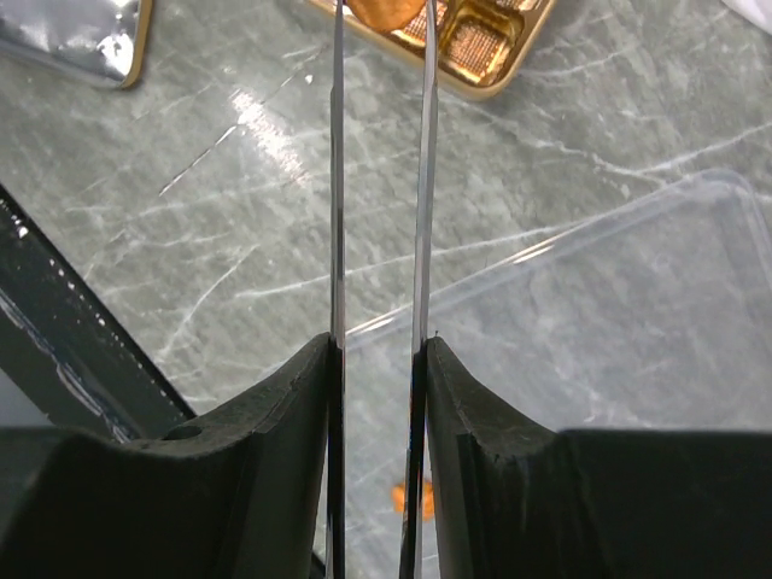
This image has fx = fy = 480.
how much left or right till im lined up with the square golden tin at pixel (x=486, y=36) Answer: Estimate: 2.4 inches right.
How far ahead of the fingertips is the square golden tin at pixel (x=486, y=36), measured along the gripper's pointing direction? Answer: It's 9.2 inches.
